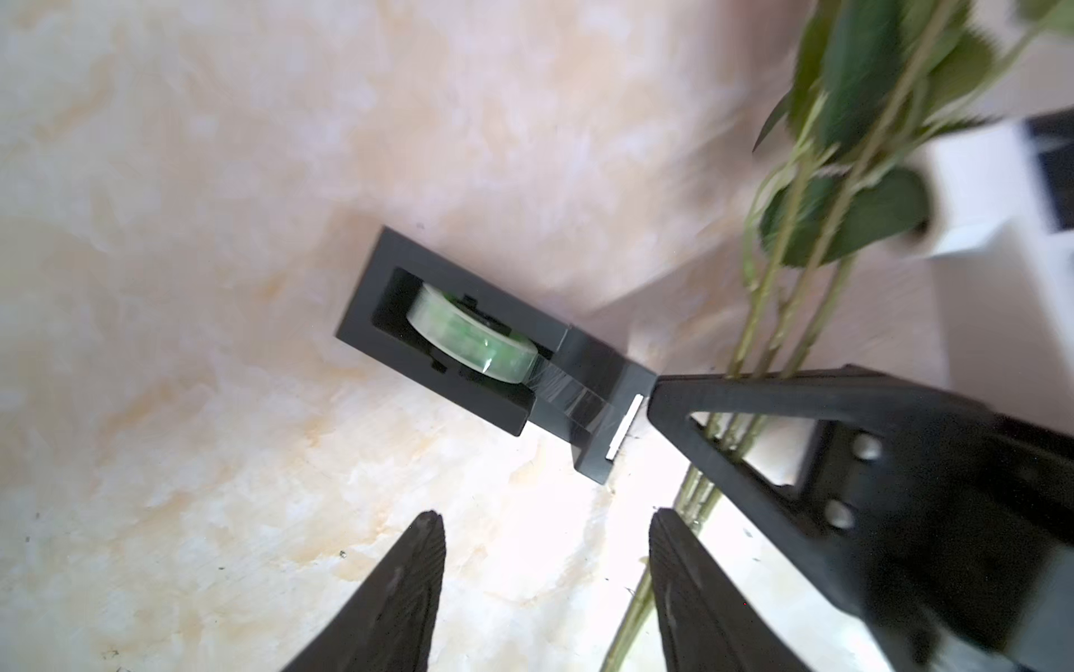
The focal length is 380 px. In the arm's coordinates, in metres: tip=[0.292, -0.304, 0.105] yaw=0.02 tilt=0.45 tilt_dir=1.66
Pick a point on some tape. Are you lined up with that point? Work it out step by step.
Tape: pixel (486, 346)
Spot straight below the gripper: (546, 423)
Gap right in the image ~ -0.018 m
Gap up in the image ~ 0.042 m
Image right, in the arm's axes = (cos(yaw), sin(yaw)) = (cos(0.02), sin(0.02)) = (1.000, 0.020)
Image up, in the arm's axes = (-sin(yaw), cos(yaw)) = (-0.020, 1.000)
Move = gap right * image right + gap up * image up = -0.018 * (1.000, 0.020) + 0.042 * (-0.020, 1.000) = (-0.019, 0.042) m
New position = tip + move = (0.292, -0.304) + (-0.019, 0.042) = (0.273, -0.262) m
Distance to move = sqrt((-0.019)**2 + 0.042**2) = 0.046 m
Lined up (within 0.02 m)? 0.046 >= 0.02, so no
